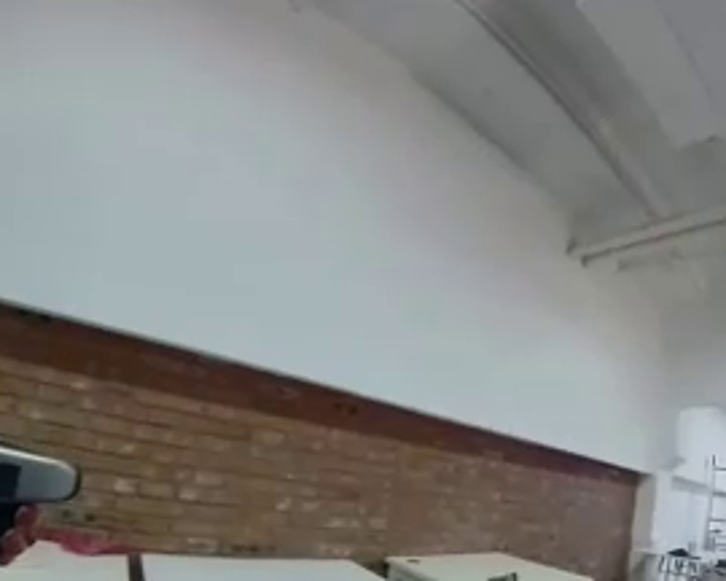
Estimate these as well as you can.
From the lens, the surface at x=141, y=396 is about 4.0 feet away.
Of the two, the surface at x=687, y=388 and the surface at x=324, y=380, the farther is the surface at x=687, y=388.
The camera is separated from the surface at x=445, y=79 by 7.1 feet.
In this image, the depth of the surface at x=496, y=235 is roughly 7.3 feet.
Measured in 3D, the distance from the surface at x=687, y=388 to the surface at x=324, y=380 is 11.7 feet.
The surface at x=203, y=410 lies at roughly 4.3 feet from the camera.
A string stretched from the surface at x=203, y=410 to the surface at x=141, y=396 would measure 0.7 feet.
